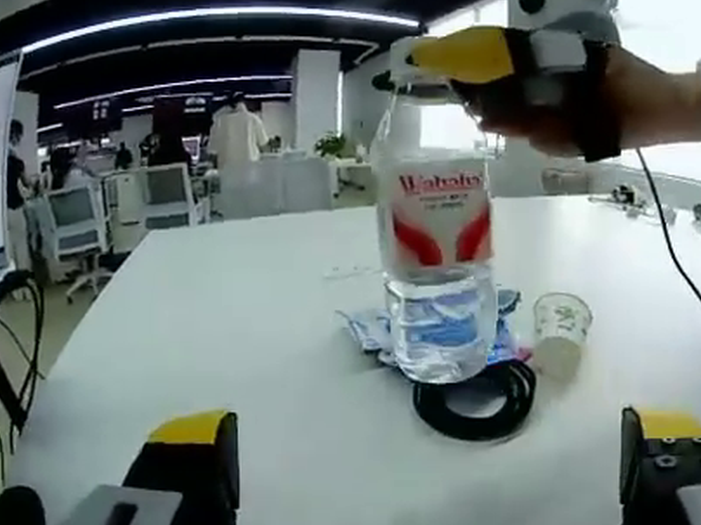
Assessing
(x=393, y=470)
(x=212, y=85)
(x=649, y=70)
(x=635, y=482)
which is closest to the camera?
(x=635, y=482)

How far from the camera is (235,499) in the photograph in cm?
8.4

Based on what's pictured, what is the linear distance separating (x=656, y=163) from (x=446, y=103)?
8.835ft

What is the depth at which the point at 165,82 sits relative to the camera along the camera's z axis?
5.472 m

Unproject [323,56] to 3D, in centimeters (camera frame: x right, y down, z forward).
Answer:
(-61.3, -348.3, 556.8)

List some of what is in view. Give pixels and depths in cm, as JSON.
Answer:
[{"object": "small pale paper cup", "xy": [561, 330], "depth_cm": 31.6}, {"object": "red-and-white label", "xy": [436, 250], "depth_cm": 15.6}, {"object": "white round-edged table", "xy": [210, 345], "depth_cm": 43.2}]

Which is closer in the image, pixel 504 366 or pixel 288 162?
pixel 504 366

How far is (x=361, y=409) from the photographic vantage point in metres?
0.318

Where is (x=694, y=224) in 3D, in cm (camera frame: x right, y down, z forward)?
(134.3, -14.9, 96.6)

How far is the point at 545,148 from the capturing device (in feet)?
0.708

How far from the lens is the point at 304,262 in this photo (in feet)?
2.373

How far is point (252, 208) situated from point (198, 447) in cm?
130.6

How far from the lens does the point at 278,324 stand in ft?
1.588

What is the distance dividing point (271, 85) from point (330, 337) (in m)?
6.636

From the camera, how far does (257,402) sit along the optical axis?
1.088 ft

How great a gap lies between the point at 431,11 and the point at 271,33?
8.028 ft

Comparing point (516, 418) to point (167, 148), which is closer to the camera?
point (516, 418)

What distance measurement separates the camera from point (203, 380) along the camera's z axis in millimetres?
365
